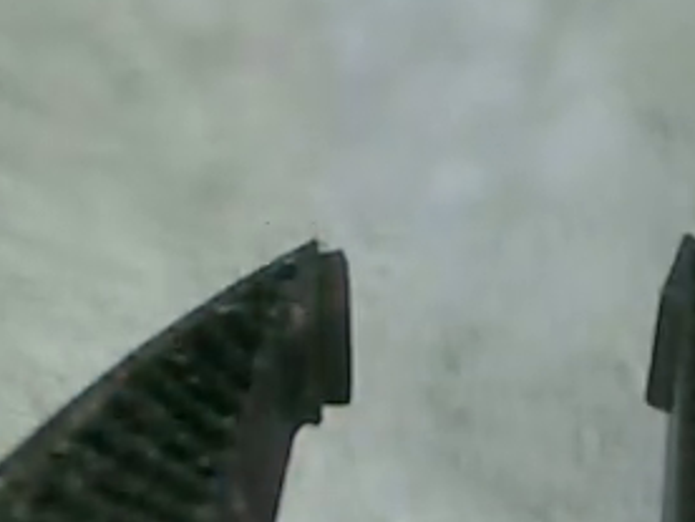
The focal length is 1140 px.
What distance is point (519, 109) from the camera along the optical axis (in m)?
0.170

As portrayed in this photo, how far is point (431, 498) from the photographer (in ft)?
0.708

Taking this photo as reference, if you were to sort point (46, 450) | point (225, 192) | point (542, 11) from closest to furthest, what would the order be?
point (46, 450)
point (542, 11)
point (225, 192)

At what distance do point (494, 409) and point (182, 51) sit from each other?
0.083 metres

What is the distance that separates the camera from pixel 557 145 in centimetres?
17.3

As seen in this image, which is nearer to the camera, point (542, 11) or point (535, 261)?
point (542, 11)

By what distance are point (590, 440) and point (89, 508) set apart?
126 millimetres

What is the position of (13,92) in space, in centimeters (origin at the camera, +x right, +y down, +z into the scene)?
(-5.1, -2.6, 17.8)

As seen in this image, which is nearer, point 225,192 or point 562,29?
point 562,29

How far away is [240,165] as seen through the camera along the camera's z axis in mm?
180

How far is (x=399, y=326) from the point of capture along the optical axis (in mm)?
195

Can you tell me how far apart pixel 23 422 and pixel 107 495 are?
0.124m

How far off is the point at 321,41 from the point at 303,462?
8.3 cm

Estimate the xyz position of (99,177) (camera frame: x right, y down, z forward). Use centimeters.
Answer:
(-4.0, -1.3, 18.5)

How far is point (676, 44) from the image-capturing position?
16.2cm

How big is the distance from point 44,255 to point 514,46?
3.38 inches

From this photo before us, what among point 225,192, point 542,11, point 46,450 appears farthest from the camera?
point 225,192

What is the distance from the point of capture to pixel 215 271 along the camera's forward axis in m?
0.192

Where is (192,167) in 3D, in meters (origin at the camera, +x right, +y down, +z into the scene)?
(-0.024, -0.015, 0.182)

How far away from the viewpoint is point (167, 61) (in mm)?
172

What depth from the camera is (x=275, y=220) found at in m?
0.185

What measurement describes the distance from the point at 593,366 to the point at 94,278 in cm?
8.5

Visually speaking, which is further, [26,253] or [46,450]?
[26,253]
